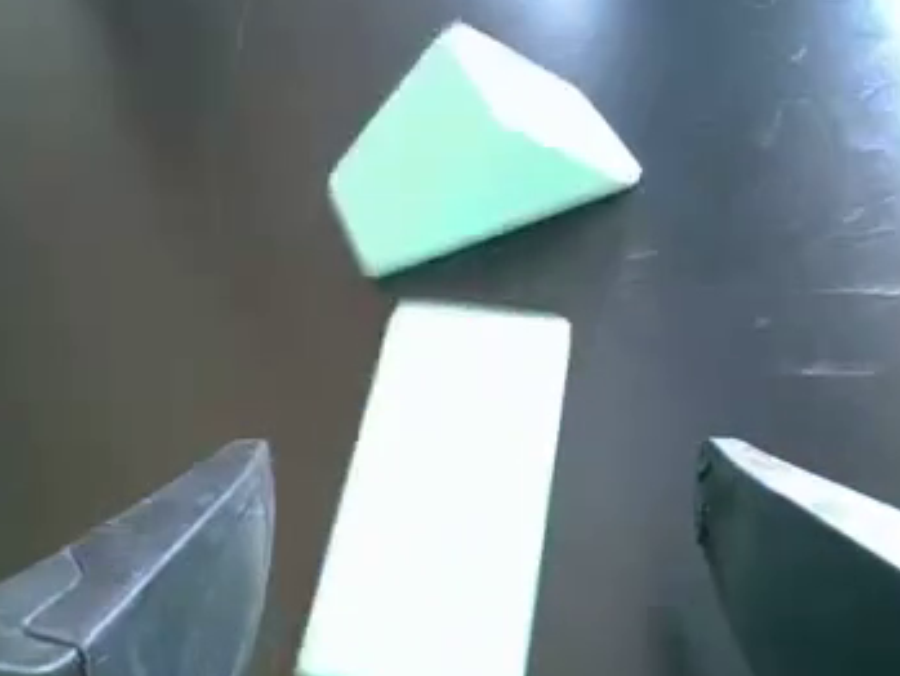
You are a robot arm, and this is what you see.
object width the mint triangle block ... 39 millimetres
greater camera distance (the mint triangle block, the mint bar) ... The mint triangle block
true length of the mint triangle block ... 58 millimetres
